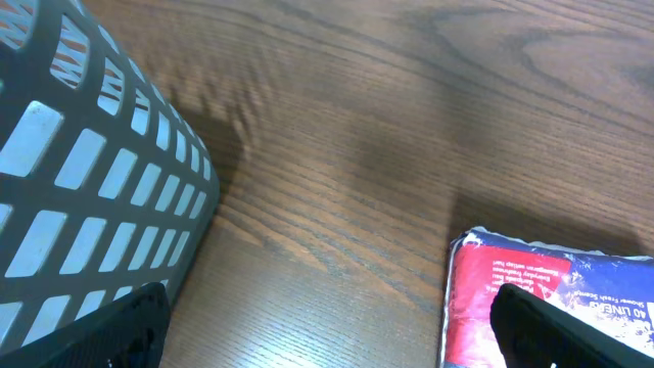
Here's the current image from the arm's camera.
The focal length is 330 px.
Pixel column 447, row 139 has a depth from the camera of 29.2cm.
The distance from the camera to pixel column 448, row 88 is 30.3cm.
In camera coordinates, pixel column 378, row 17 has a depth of 33.0cm.
